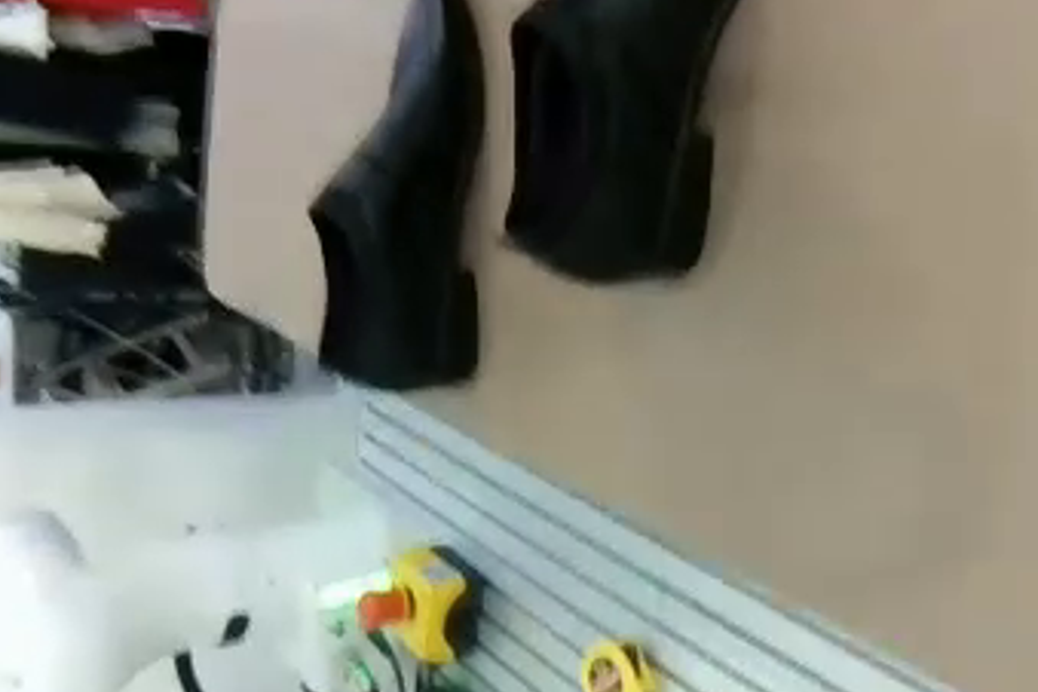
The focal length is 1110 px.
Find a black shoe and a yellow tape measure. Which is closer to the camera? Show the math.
Black shoe: at (399, 313), depth ≈ 68.1 cm
Yellow tape measure: at (620, 672), depth ≈ 79.9 cm
Comparison: 68.1 < 79.9
Answer: black shoe
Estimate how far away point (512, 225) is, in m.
0.519
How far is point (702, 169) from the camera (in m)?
0.530
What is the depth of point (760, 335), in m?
0.519
